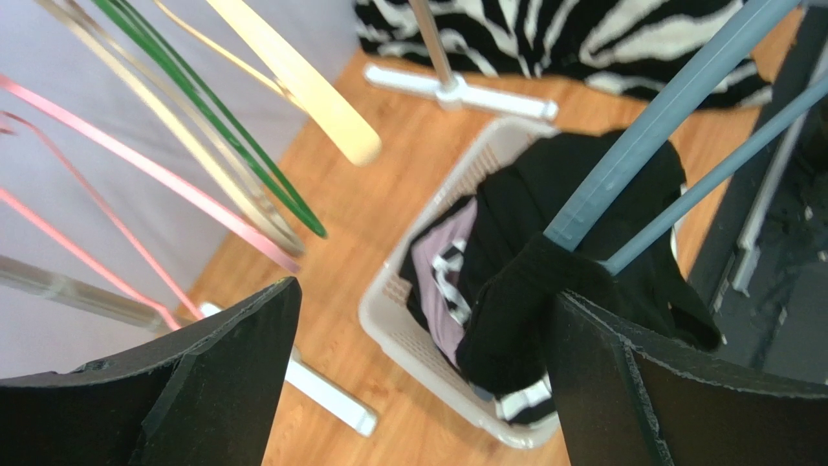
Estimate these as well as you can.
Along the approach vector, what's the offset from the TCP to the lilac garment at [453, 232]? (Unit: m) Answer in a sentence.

The gripper's remaining advance to be level with the lilac garment at [453, 232] is 0.236m.

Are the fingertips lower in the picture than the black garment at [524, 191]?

Yes.

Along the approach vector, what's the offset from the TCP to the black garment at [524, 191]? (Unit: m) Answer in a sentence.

The gripper's remaining advance to be level with the black garment at [524, 191] is 0.190m.

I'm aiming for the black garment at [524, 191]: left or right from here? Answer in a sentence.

To bring the tool in line with the black garment at [524, 191], nudge it right.

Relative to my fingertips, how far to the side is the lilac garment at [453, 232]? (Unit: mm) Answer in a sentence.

The TCP must translate sideways to align with the lilac garment at [453, 232], by 37mm right.

